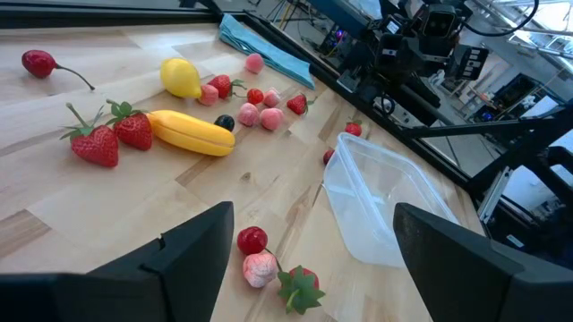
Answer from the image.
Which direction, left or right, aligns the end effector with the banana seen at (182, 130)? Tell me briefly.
Looks like left.
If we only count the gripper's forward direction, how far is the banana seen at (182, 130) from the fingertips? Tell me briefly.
About 8.9 inches, forward only.
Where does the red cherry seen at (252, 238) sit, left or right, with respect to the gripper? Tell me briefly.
I'm going with left.
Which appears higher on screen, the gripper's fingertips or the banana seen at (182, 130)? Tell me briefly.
In the photo, the banana seen at (182, 130) appears higher than the gripper's fingertips.
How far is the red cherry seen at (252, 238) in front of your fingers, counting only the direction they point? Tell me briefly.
About 5.8 inches along the axis.
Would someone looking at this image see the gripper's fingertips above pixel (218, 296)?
Yes.
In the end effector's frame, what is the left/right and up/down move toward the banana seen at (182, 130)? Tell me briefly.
It's 5.2 inches to the left and 0.8 inches down.
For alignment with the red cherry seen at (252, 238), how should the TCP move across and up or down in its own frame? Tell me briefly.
It's 1.9 inches to the left and 4.4 inches down.
